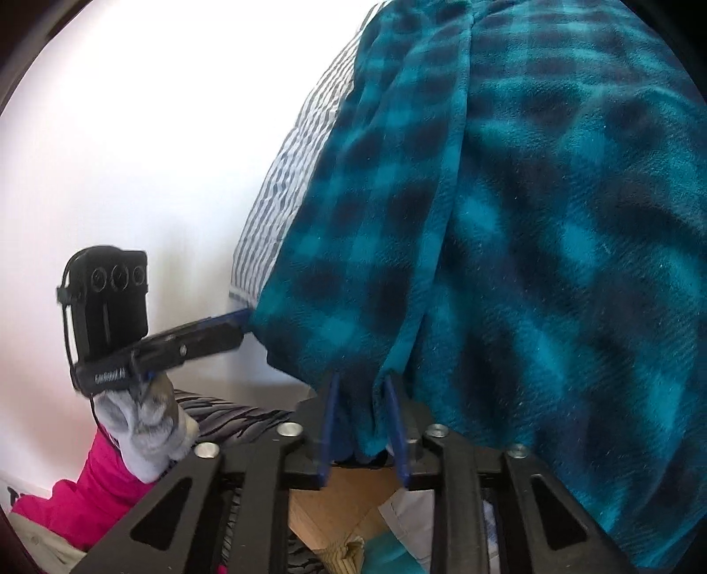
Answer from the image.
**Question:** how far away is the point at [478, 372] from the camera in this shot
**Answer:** Looks like 4.4 inches.

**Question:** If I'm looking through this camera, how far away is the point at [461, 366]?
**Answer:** Somewhere near 4.7 inches.

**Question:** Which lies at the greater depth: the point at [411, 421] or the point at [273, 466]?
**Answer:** The point at [411, 421] lies farther out.

